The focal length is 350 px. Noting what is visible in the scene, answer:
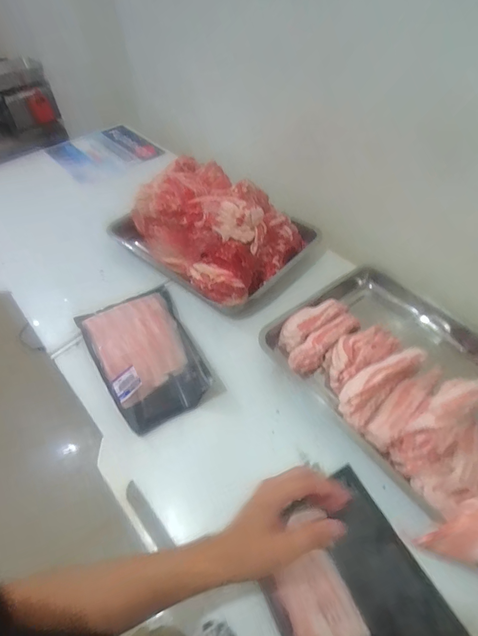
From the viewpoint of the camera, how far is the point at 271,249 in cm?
77.0

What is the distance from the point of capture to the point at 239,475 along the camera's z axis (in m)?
0.574

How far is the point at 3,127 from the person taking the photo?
5.655 feet

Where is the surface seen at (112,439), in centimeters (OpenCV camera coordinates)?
(-21.4, 20.5, 59.9)

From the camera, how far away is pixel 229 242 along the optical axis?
695 millimetres

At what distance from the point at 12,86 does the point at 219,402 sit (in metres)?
1.929

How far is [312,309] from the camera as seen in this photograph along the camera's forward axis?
2.272 ft

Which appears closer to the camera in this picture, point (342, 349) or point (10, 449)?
point (342, 349)

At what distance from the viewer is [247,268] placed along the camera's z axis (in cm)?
69.6

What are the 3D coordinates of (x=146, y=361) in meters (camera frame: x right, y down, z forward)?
(-0.174, 0.082, 0.669)

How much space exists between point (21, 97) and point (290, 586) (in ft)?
7.308

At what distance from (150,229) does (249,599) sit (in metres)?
0.726

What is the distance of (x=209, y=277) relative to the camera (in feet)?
2.308

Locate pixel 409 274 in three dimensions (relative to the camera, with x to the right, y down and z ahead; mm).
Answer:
(382, -98, 793)

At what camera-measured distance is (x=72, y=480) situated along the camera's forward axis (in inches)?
83.40

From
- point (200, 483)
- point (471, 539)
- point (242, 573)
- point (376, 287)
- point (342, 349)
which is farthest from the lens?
point (376, 287)

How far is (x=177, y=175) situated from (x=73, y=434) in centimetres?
189.9

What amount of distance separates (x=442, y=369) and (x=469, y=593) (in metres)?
0.337

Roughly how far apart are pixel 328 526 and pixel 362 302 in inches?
20.07

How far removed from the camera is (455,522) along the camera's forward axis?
1.054ft

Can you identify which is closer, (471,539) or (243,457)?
(471,539)

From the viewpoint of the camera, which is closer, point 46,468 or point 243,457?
point 243,457

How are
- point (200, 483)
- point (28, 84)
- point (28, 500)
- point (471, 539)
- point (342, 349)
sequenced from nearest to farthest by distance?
point (471, 539)
point (200, 483)
point (342, 349)
point (28, 84)
point (28, 500)
